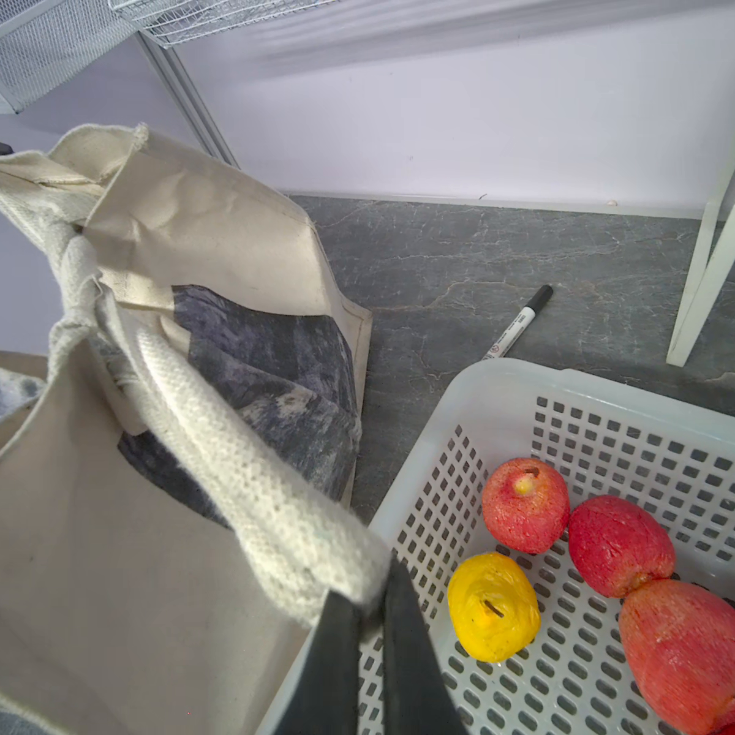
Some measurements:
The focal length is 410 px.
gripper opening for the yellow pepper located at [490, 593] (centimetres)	5.2
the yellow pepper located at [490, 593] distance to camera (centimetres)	23.4
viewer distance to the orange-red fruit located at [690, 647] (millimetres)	197
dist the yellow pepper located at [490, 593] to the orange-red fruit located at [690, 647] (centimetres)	9.2
